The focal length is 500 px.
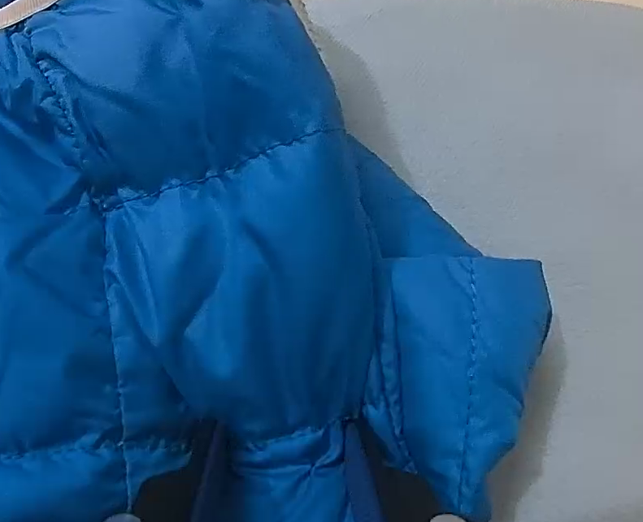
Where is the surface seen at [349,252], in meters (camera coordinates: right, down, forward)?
(0.006, -0.002, 0.119)

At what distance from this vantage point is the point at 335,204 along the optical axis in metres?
0.118

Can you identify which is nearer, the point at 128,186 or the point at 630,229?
the point at 128,186

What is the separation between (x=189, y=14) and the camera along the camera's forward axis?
112mm

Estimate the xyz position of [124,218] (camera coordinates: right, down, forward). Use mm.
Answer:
(-49, -11, 120)

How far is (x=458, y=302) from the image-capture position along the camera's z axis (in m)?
0.123

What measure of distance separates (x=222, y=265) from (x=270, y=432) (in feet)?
0.137

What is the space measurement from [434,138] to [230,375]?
117 mm

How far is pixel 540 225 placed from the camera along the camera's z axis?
0.174 meters

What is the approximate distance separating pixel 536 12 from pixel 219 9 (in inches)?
6.35

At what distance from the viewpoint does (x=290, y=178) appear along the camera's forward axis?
0.116 metres

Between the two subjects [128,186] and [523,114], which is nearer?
[128,186]

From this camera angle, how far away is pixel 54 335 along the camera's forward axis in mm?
112

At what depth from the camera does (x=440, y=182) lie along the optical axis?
17.6 centimetres

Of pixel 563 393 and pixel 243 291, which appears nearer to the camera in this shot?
pixel 243 291

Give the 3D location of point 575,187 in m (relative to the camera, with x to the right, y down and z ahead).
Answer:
(0.098, -0.031, 0.177)

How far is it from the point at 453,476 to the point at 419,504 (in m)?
0.032

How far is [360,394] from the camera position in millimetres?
121

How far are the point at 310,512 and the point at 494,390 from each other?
0.055m

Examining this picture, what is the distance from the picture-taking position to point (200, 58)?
11.3 centimetres

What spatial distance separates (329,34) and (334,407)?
146 millimetres
